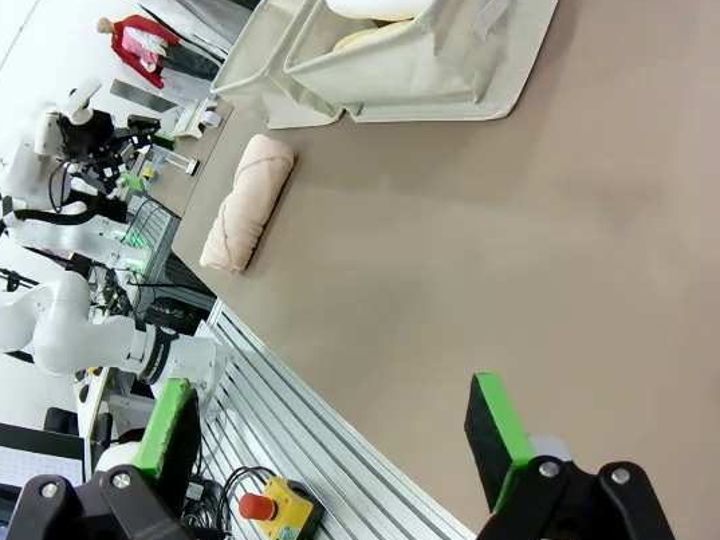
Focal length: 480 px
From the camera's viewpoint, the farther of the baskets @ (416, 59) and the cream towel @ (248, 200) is the cream towel.
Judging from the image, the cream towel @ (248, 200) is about 21 cm long.
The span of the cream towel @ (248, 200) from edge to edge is 7 cm.
